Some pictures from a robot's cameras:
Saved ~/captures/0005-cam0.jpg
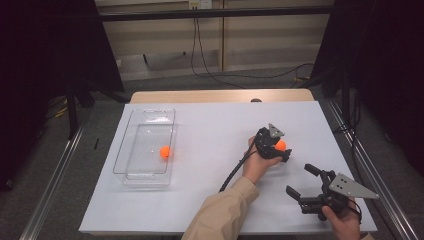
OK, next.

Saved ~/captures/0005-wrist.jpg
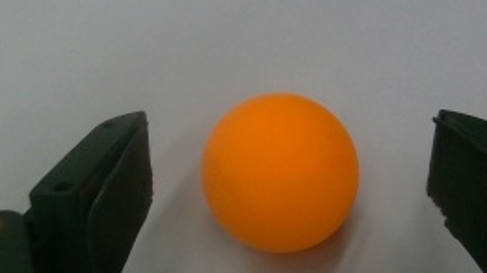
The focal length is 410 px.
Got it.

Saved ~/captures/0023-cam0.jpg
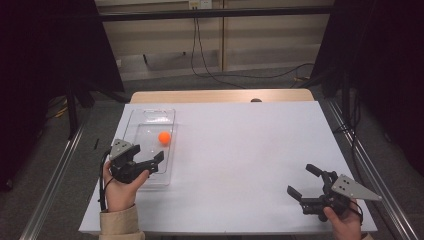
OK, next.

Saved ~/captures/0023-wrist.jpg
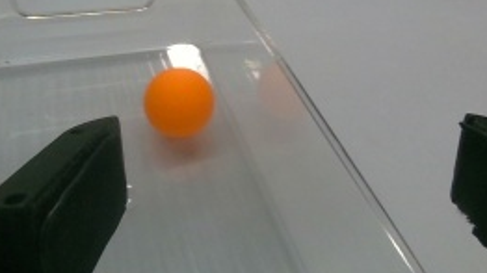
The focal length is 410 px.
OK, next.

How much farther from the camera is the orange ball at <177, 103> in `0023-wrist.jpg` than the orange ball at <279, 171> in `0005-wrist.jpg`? 135 millimetres
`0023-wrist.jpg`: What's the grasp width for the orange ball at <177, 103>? 40 millimetres
